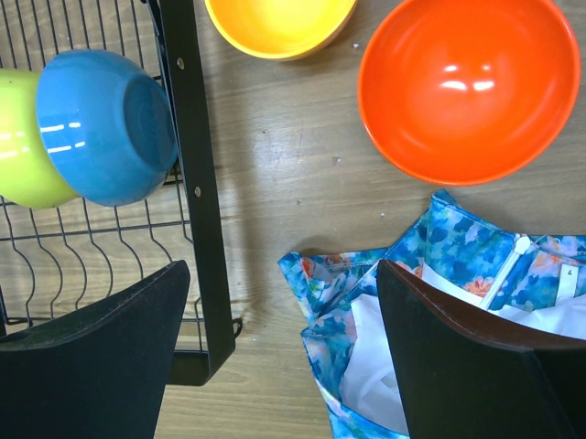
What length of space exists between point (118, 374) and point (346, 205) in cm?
23.5

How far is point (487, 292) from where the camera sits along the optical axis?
0.23 m

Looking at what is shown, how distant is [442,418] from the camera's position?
0.08 metres

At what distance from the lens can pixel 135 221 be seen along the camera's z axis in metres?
0.36

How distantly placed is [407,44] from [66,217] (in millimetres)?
369

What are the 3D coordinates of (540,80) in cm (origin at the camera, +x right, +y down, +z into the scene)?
(13.5, -7.8, 19.5)

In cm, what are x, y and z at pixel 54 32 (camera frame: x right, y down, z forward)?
(-23.4, -18.3, 34.4)

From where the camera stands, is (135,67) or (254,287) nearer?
(135,67)

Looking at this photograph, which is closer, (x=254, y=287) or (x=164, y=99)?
(x=164, y=99)

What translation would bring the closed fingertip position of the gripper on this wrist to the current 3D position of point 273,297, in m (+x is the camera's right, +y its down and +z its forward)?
(-0.014, 0.051, 0.183)

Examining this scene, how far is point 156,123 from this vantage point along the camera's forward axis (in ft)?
0.87

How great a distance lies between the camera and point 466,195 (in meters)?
0.28

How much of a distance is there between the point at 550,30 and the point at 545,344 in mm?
197

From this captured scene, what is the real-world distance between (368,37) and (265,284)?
0.741 feet

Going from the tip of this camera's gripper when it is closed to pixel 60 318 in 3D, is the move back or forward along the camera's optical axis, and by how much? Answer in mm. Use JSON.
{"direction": "back", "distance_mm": 60}

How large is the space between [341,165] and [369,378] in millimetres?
163

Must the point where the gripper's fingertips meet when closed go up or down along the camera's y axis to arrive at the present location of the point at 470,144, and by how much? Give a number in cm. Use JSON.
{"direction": "up", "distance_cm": 6.6}

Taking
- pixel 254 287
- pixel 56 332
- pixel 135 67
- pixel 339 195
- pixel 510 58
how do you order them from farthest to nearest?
1. pixel 254 287
2. pixel 339 195
3. pixel 135 67
4. pixel 510 58
5. pixel 56 332

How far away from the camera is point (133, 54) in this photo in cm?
32.8

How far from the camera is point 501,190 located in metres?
0.27

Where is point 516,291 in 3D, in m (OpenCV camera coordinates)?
(0.161, 0.051, 0.259)

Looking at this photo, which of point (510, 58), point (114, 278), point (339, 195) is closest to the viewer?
point (510, 58)

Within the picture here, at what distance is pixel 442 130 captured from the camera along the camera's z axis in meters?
0.22

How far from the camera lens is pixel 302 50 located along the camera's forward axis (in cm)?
23.4

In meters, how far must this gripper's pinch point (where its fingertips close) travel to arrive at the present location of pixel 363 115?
0.11

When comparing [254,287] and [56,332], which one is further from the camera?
[254,287]
